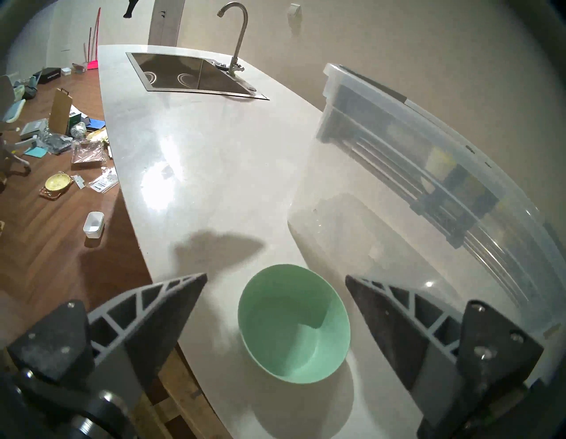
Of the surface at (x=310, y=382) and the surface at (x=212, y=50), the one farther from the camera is the surface at (x=212, y=50).
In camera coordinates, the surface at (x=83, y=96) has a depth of 2005 mm.
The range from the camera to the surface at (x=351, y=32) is 960 mm.
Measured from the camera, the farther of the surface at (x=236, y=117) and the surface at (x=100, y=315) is the surface at (x=236, y=117).
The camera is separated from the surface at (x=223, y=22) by 1633 mm.
